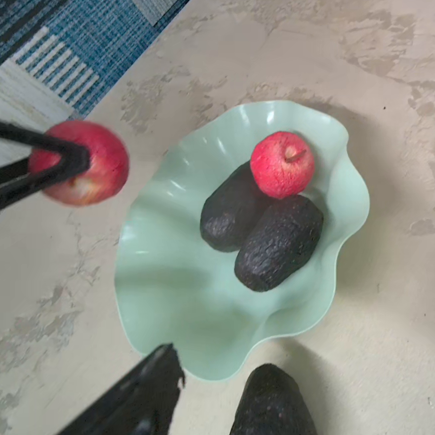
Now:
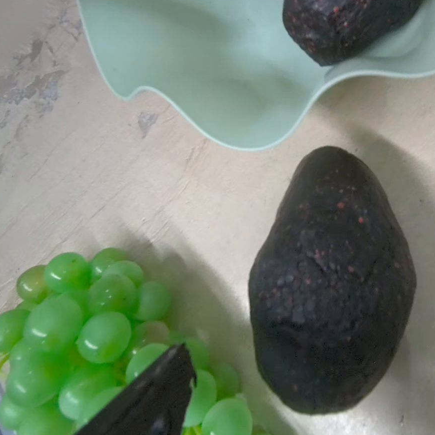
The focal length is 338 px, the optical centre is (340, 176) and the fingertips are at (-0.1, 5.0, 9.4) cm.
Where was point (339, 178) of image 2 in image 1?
[268, 389]
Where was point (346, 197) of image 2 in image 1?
[272, 401]
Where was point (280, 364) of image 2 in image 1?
out of view
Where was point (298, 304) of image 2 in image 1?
out of view
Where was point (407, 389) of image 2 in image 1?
out of view
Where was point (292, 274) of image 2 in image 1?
out of view
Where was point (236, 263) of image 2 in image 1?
out of view
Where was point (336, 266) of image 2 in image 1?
out of view
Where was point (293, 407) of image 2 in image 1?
out of view
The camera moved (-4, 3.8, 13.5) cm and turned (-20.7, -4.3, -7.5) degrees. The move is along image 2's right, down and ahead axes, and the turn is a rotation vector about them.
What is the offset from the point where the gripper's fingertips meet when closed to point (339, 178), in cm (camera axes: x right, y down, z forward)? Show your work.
In image 1: (268, 389)
Lens distortion: small, but non-square pixels can throw off triangulation
Estimated depth ≈ 12.6 cm
Right of the camera = (x − centre x) × depth / focal length = (339 − 340) × 12.6 / 338 = 0.0 cm
Down from the camera = (y − centre y) × depth / focal length = (178 − 176) × 12.6 / 338 = 0.1 cm
Offset = (right, down, depth) − fingertips = (0.0, 0.1, 12.6) − (-0.1, 5.0, 9.4) = (0.1, -4.9, 3.2) cm
Between the fingers? no
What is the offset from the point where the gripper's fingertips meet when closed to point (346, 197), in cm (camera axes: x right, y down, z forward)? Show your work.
In image 1: (272, 401)
Lens distortion: small
Corrected for the turn = (272, 401) rotated by (20.7, 4.3, 7.5) degrees = (289, 245)
Parallax in x = 289 − 346 = -57 px
Pixels from centre = 289 − 340 = -51 px
Depth = (focal length × move right − pixels from centre × move ahead) / parallax = (338 × (-4) − (-51) × 13.5) / (-57) = (-1352 − (-688.5)) / (-57) = -663.5 / (-57) = 11.6 cm
Right of the camera = (x − centre x) × depth / focal length = (346 − 340) × 11.6 / 338 = 0.2 cm
Down from the camera = (y − centre y) × depth / focal length = (197 − 176) × 11.6 / 338 = 0.7 cm
Offset = (right, down, depth) − fingertips = (0.2, 0.7, 11.6) − (-0.1, 5.0, 9.4) = (0.3, -4.3, 2.2) cm
Between the fingers? no
